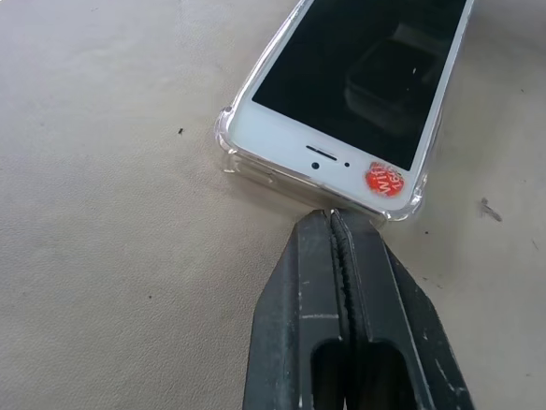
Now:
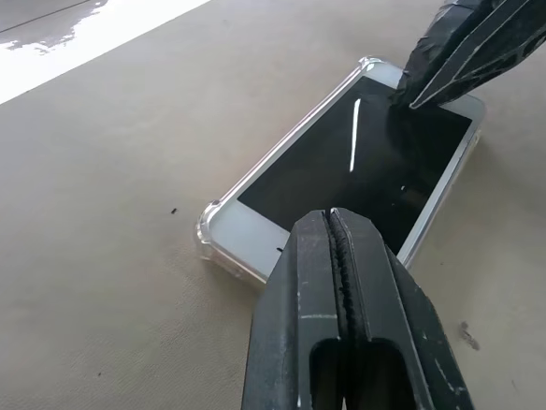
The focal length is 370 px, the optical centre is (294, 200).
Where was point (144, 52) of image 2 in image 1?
out of view
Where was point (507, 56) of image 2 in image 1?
out of view
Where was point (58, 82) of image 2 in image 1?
[5, 6]
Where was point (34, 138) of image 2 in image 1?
out of view
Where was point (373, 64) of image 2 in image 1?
out of view
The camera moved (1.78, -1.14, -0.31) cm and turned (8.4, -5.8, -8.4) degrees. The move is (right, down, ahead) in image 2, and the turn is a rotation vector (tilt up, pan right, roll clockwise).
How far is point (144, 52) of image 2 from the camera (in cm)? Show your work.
In image 1: out of view, so can't triangulate
Estimated depth ≈ 15.4 cm
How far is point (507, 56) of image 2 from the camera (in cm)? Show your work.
In image 1: out of view, so can't triangulate
Estimated depth ≈ 12.3 cm
